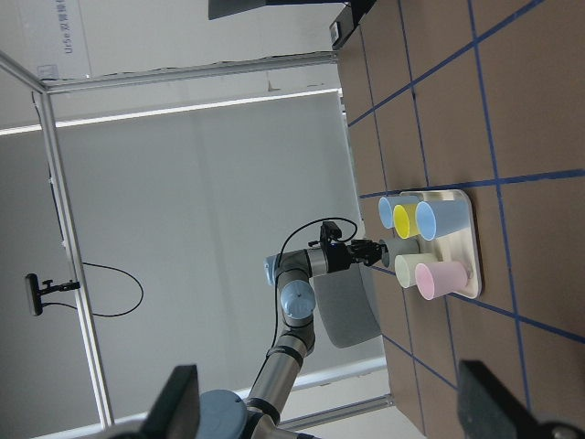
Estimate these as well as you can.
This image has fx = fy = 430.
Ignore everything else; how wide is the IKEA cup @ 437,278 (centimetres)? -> 6.5 cm.
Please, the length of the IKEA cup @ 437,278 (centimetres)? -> 10.0 cm.
